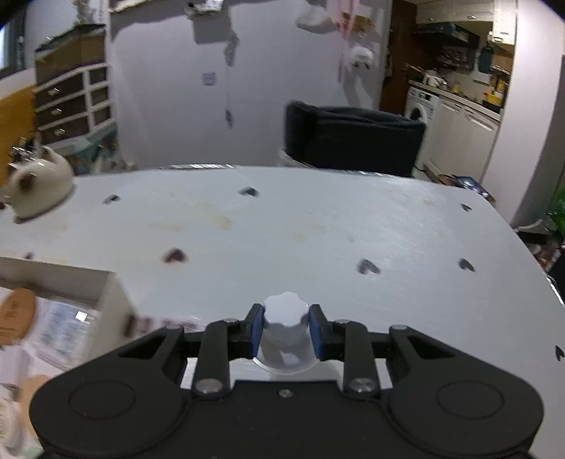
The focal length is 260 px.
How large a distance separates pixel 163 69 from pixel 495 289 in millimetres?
1224

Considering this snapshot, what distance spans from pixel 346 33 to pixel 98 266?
1.029 metres

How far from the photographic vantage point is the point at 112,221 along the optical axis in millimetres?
344

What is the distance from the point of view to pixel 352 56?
774 millimetres

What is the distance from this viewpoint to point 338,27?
2.324ft

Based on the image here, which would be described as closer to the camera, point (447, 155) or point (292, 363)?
point (292, 363)

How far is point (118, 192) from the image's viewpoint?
0.409 m

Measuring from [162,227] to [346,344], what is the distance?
33.1cm

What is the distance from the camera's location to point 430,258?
319 mm

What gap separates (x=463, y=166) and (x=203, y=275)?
2.140 m

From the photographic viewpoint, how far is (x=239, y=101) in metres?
0.918

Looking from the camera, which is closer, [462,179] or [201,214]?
[201,214]

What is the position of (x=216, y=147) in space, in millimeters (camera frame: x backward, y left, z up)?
(-1037, 305, 414)

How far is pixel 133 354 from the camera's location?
0.070 m

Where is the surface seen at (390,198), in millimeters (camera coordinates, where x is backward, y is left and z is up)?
(-428, -176, 80)

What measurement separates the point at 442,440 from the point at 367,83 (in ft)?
3.620

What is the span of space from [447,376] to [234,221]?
33.1 cm

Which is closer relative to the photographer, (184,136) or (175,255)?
(175,255)

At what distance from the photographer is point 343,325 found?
9.6 cm

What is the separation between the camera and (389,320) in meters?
0.246

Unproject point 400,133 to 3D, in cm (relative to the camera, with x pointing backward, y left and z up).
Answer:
(-57.7, -28.2, 28.1)

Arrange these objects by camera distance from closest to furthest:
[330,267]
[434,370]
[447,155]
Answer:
[434,370] → [330,267] → [447,155]

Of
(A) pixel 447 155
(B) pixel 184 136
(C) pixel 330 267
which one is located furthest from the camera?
(A) pixel 447 155
